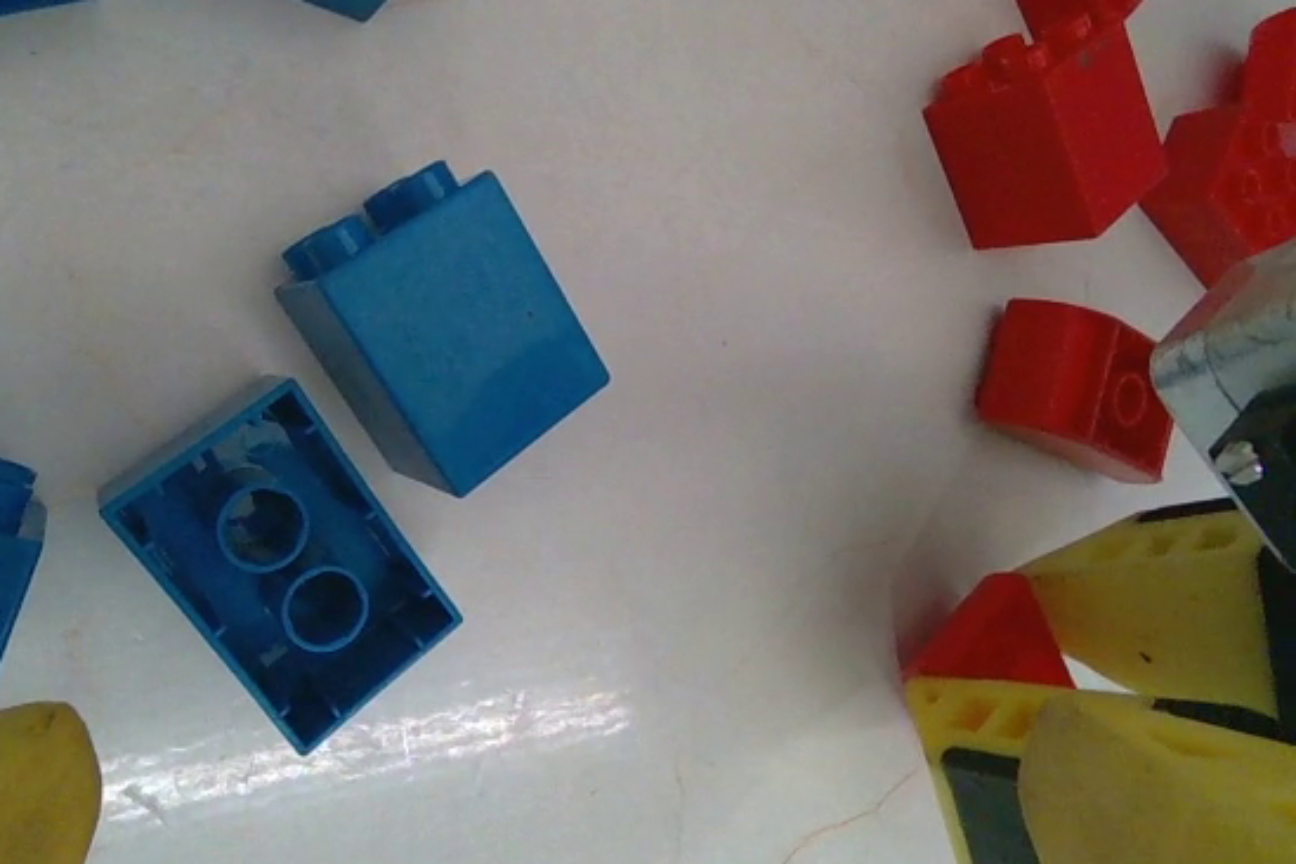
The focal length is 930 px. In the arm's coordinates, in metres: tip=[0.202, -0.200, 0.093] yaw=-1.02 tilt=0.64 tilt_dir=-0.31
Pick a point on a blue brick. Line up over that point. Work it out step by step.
Blue brick: pixel (253, 522)
Going straight down, the gripper lands at: (371, 615)
Error right in the image ~ -0.017 m
Error up in the image ~ 0.016 m
Image right, in the arm's axes = (cos(yaw), sin(yaw)) = (cos(-1.02), sin(-1.02)) = (0.523, -0.852)
Image up, in the arm's axes = (-sin(yaw), cos(yaw)) = (0.852, 0.523)
Move = error right * image right + error up * image up = -0.017 * (0.523, -0.852) + 0.016 * (0.852, 0.523) = (0.005, 0.023) m
Goal = tip + move = (0.202, -0.200) + (0.005, 0.023) = (0.207, -0.177) m
Distance to move = sqrt(0.005**2 + 0.023**2) = 0.024 m
Lined up to begin with (within 0.02 m)? 0.024 >= 0.02, so no
